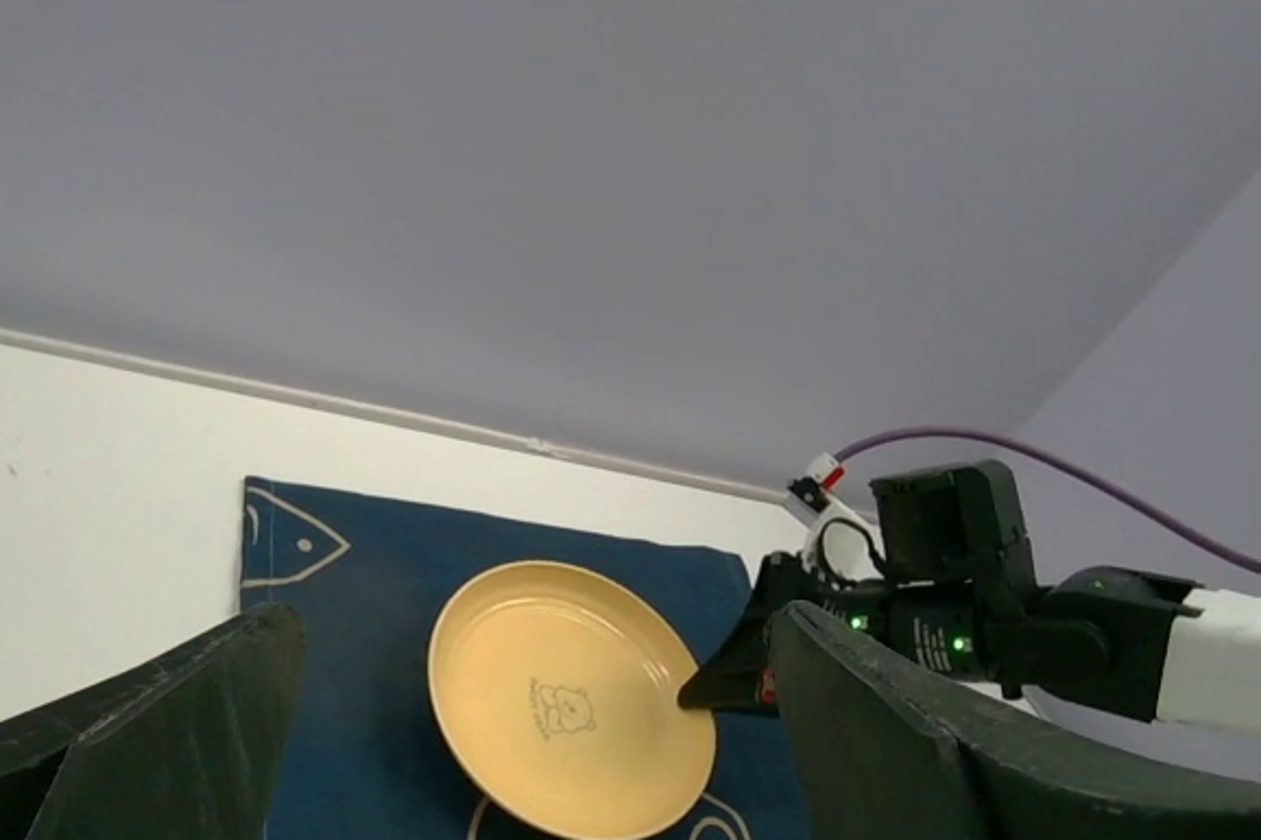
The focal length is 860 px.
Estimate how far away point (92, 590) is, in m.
0.509
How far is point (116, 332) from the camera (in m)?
0.685
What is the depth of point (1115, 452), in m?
0.890
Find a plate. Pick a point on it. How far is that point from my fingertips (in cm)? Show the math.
Where the fingertips would meet: at (535, 616), depth ≈ 14.9 cm
Plate: at (555, 673), depth ≈ 58.6 cm
Ahead = object depth - fingertip depth = 58.6 - 14.9 = 43.7 cm
Right of the fingertips ≈ -0.4 cm
Down from the fingertips ≈ 8.6 cm
Total distance = sqrt(ahead^2 + right^2 + down^2) = sqrt(43.7^2 + (-0.4)^2 + 8.6^2) = 44.5 cm
